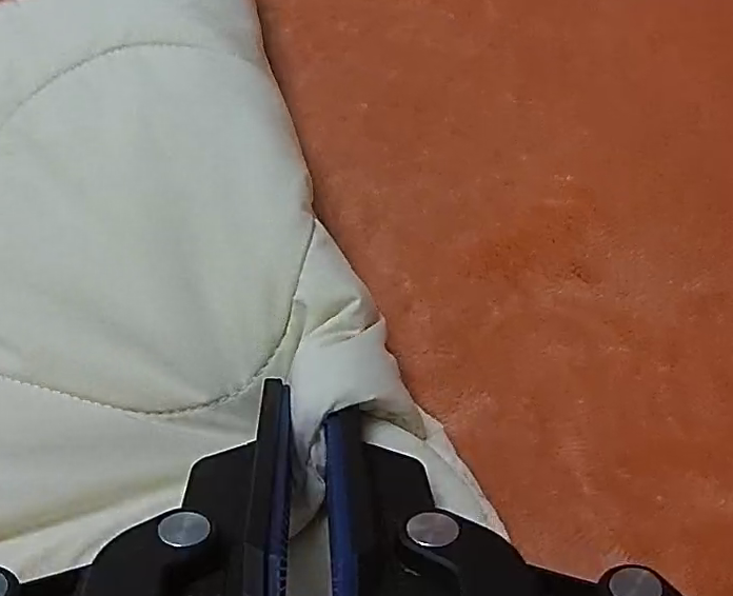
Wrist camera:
lens-to-pixel (356, 159) distance: 183 millimeters
the orange plush blanket at (730, 113) camera depth: 166 millimeters
more distant: pixel (337, 189) or pixel (724, 469): Pixel (337, 189)
pixel (648, 315) depth beyond pixel (90, 517): 28 millimeters
